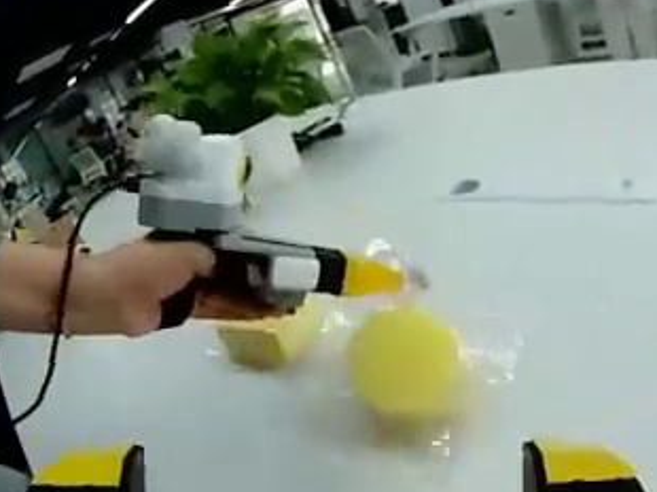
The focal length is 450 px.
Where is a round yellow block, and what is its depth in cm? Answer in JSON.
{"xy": [403, 350], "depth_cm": 30.7}
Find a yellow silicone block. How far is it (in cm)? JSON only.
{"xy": [268, 344], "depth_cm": 40.6}
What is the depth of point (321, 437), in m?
0.32
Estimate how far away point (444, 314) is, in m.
0.38
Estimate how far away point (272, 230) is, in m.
0.69
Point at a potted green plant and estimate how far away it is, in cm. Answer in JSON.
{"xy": [253, 75], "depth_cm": 76.5}
